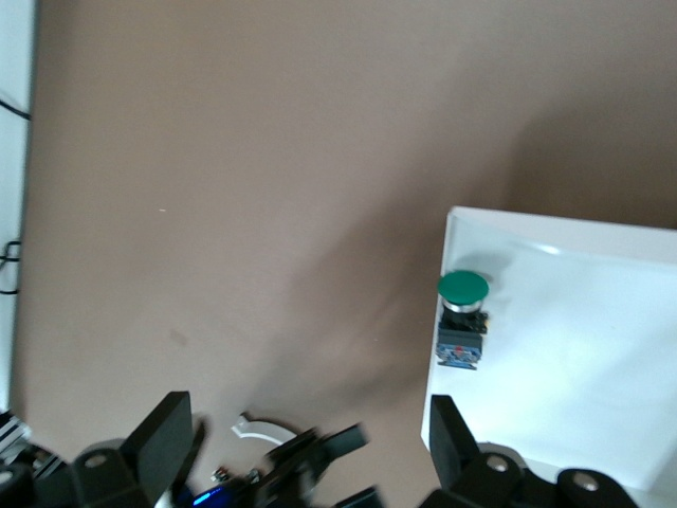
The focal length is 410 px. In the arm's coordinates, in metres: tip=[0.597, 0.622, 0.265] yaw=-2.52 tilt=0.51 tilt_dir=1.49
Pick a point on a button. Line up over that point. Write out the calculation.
Button: at (462, 316)
Where the gripper would land: (421, 190)
Offset right in the picture ≈ 0.053 m
Offset up in the picture ≈ -0.062 m
Picture right, in the arm's axes = (cos(yaw), sin(yaw)) = (cos(-2.52), sin(-2.52)) = (-0.813, -0.582)
Picture up, in the arm's axes = (-sin(yaw), cos(yaw)) = (0.582, -0.813)
Move = offset right · picture right + offset up · picture up = 0.053 · (-0.813, -0.582) + (-0.062) · (0.582, -0.813) = (-0.079, 0.020) m
New position = tip + move = (0.597, 0.622) + (-0.079, 0.020) = (0.518, 0.642) m
Distance to move = √((-0.079)² + 0.020²) = 0.081 m
Lined up before the move (within 0.02 m)? 0.081 ≥ 0.02, so no
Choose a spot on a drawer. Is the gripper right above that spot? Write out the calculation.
Drawer: at (570, 349)
Where the gripper would land: (421, 190)
Offset right in the picture ≈ 0.141 m
Offset up in the picture ≈ -0.097 m
Picture right, in the arm's axes = (cos(yaw), sin(yaw)) = (cos(-2.52), sin(-2.52)) = (-0.813, -0.582)
Picture up, in the arm's axes = (-sin(yaw), cos(yaw)) = (0.582, -0.813)
Move = offset right · picture right + offset up · picture up = 0.141 · (-0.813, -0.582) + (-0.097) · (0.582, -0.813) = (-0.171, -0.003) m
New position = tip + move = (0.597, 0.622) + (-0.171, -0.003) = (0.426, 0.619) m
Distance to move = √((-0.171)² + (-0.003)²) = 0.171 m
Lined up (within 0.02 m)? 0.171 ≥ 0.02, so no
